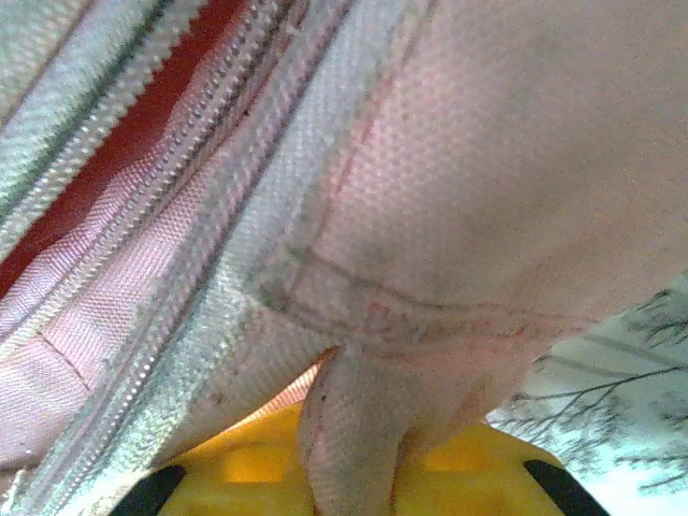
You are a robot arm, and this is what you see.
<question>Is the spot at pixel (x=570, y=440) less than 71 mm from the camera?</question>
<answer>No.</answer>
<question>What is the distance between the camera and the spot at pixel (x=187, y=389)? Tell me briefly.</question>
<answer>61 mm, roughly.</answer>
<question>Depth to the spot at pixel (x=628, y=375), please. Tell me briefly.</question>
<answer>94 mm or so.</answer>
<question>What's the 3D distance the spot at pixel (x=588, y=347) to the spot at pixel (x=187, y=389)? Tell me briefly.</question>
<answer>Roughly 88 mm.</answer>
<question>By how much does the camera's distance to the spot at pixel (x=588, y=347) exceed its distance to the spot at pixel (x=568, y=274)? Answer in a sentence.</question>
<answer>My estimate is 21 mm.</answer>
